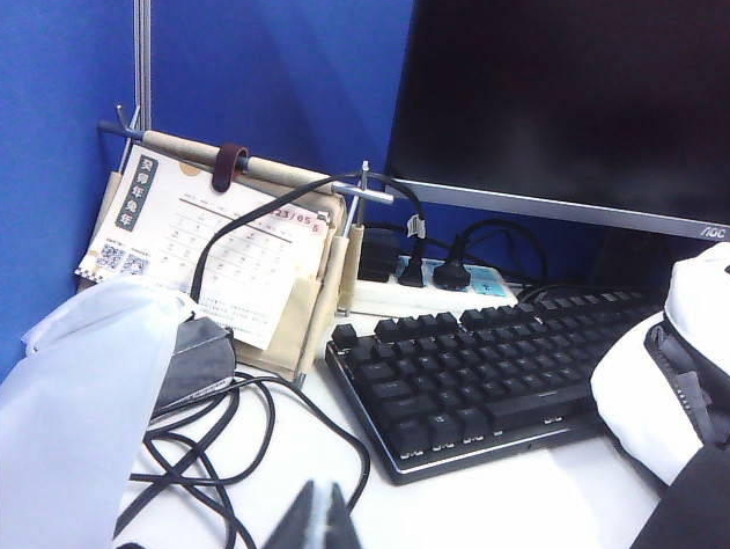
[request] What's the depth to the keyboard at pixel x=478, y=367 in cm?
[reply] In this image, the depth of the keyboard at pixel x=478, y=367 is roughly 39.6cm.
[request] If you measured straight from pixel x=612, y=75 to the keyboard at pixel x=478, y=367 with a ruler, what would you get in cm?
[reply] Going straight from pixel x=612, y=75 to the keyboard at pixel x=478, y=367 covers 25.2cm.
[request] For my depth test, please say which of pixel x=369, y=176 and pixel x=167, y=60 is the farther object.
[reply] Checking pixel x=369, y=176 against pixel x=167, y=60, the farther from the camera turns out to be pixel x=167, y=60.
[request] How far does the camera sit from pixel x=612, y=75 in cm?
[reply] Along the camera's viewing axis, pixel x=612, y=75 is 41.3cm out.
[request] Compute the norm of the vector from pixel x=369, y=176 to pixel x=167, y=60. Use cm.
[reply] The distance separating pixel x=369, y=176 and pixel x=167, y=60 is roughly 26.0cm.
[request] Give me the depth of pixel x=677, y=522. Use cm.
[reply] The image puts pixel x=677, y=522 at a depth of 27.4cm.
